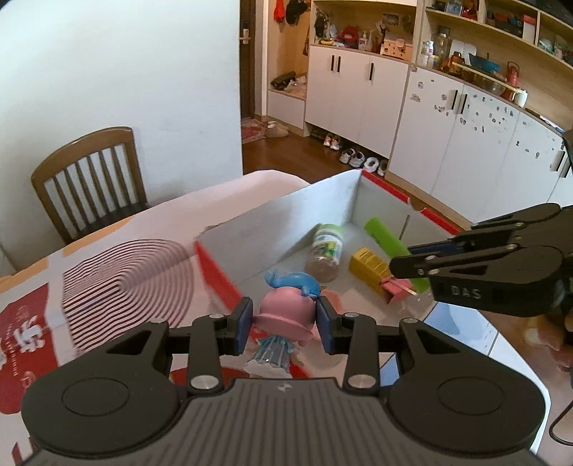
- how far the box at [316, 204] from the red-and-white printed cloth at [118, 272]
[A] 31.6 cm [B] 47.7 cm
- [A]
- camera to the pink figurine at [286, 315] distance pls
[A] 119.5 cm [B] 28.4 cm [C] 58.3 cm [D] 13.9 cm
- [D]
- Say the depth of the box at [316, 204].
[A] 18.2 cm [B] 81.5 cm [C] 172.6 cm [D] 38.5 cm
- [D]
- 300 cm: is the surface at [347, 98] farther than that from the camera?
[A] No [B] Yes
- [A]
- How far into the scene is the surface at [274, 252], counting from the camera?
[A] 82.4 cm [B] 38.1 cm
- [B]
